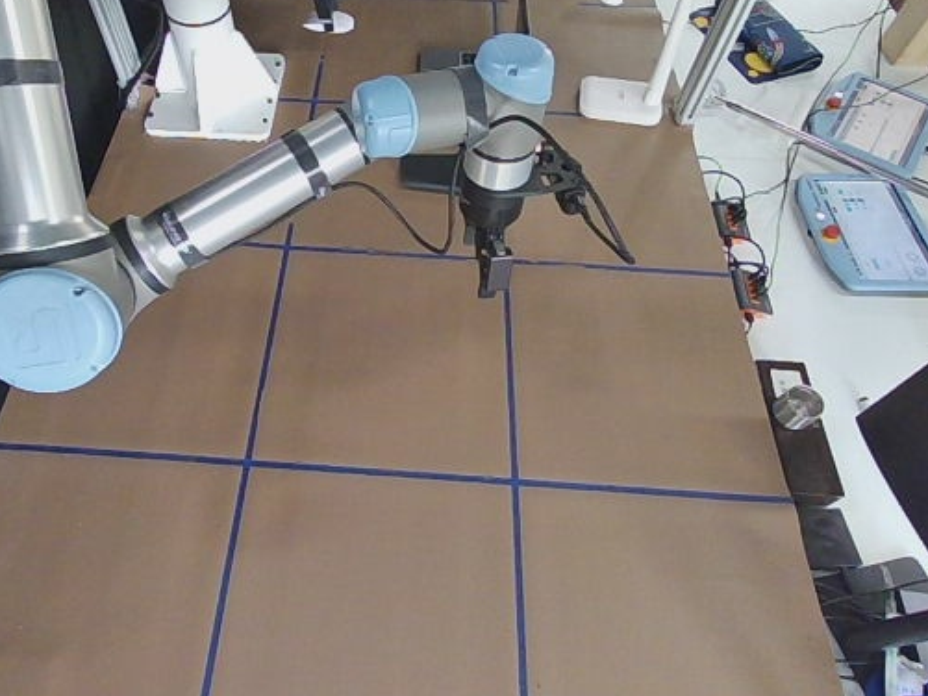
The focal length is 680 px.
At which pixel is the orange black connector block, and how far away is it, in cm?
(747, 260), 135.2 cm
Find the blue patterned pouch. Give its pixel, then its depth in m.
(769, 43), 1.716 m
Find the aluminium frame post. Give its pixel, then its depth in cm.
(686, 110), 141.1 cm
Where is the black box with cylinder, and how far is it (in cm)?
(795, 406), 108.3 cm
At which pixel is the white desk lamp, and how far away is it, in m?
(625, 100), 1.448 m
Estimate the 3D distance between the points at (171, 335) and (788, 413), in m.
1.004
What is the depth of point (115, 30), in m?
1.336
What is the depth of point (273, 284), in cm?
121.1
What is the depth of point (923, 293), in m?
1.310
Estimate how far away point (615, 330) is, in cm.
115.6
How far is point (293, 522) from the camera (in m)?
0.974
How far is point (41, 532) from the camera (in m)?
0.966
